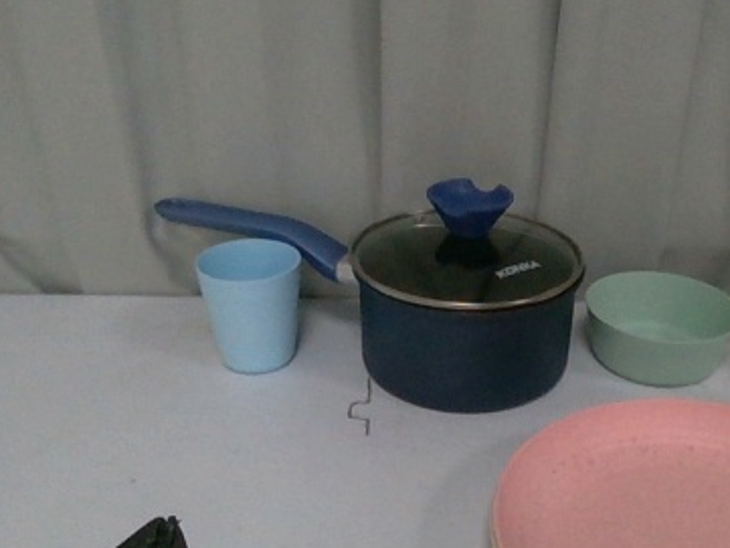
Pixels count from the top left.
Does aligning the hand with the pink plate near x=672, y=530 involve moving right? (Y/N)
Y
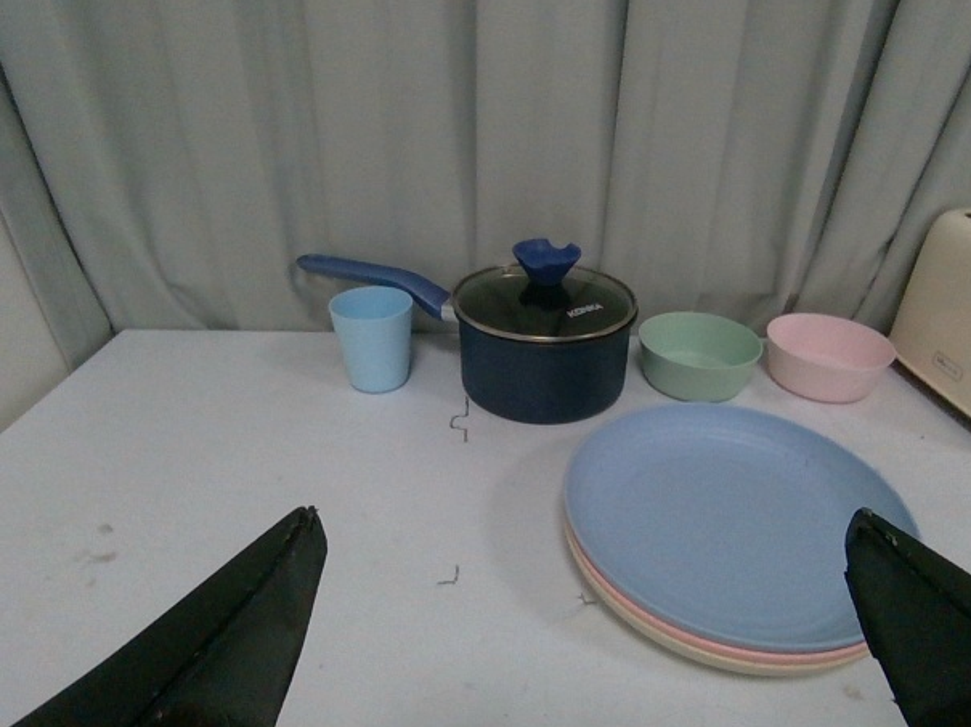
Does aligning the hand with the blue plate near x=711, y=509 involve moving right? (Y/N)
Y
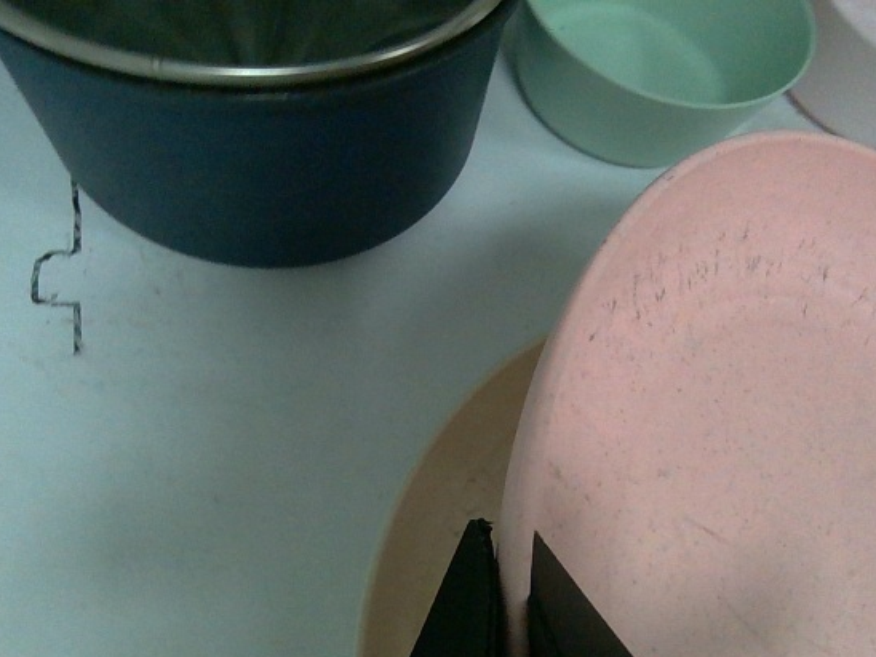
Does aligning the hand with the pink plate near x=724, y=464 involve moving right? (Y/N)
Y
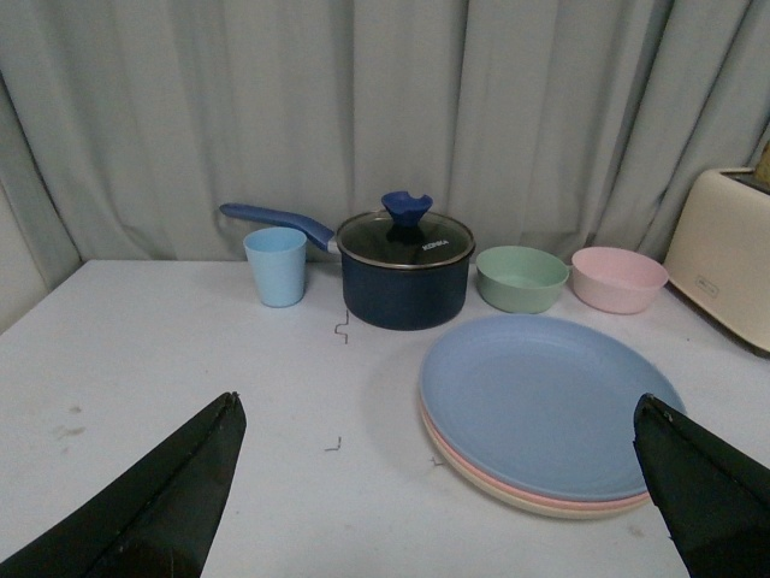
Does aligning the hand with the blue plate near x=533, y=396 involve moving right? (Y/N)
Y
